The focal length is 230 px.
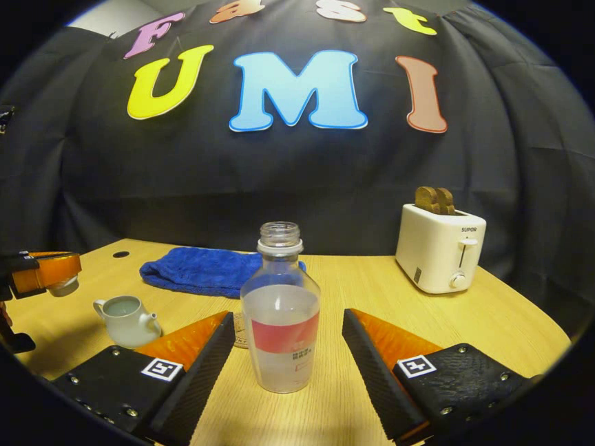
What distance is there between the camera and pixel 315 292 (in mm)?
144

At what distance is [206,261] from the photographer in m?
0.45

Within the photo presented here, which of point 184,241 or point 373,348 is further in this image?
point 184,241

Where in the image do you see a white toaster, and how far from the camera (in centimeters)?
(441,247), 31.9 centimeters

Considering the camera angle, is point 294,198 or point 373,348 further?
point 294,198

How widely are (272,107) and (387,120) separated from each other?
307 millimetres

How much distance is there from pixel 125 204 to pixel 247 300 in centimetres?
70.5

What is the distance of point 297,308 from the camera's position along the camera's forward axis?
0.426 ft

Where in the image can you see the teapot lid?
(63, 286)

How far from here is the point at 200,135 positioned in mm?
527

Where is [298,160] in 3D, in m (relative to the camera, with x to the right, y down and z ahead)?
(0.004, -0.176, 0.531)

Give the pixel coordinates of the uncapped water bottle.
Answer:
(279, 319)

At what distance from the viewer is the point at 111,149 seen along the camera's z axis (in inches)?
19.69

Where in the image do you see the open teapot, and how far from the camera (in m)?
(127, 319), 0.168 m

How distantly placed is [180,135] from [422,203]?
2.166 ft

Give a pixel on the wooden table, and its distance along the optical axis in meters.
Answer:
[395, 311], 0.315 meters

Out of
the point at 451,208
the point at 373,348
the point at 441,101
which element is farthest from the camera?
the point at 441,101

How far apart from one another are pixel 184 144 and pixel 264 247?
1.874 ft

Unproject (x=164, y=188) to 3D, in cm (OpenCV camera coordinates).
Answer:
(-40.2, -11.9, 57.4)

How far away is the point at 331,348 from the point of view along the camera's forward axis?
0.24 m

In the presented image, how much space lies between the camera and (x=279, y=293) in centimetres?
13.3

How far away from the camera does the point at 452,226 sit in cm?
30.2
